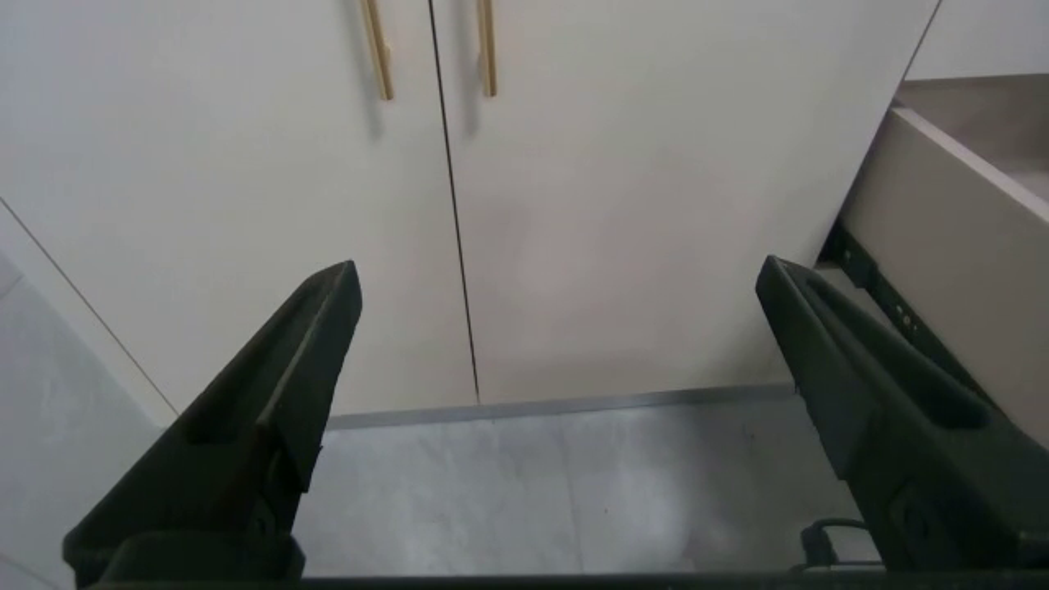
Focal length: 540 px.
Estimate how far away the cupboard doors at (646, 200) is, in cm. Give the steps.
True size: about 40.8 cm
Opposite edges: (458, 200), (841, 200)
Apparent size = 841 - 458 = 383 px
Distance from the camera = focal length * true size / apparent size = 540 * 40.8 / 383 = 57.5 cm
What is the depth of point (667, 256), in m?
0.60
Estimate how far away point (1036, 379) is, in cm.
40.5
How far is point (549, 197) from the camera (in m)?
0.54
